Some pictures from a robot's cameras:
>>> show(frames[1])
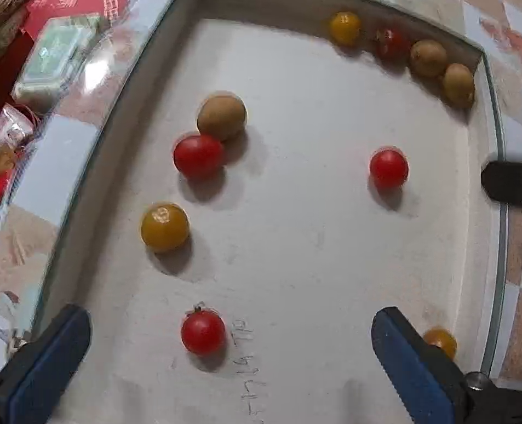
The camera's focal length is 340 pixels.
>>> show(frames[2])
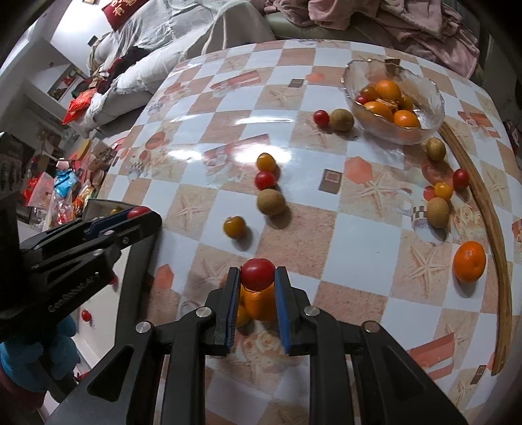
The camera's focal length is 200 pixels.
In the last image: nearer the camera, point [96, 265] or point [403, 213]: point [96, 265]
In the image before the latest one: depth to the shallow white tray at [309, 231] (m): 0.166
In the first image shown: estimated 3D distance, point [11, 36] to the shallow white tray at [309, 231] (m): 0.478
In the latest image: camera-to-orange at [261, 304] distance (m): 0.144
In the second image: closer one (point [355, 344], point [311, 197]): point [355, 344]
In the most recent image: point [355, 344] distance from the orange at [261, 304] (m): 0.089
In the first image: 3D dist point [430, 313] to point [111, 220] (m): 0.176
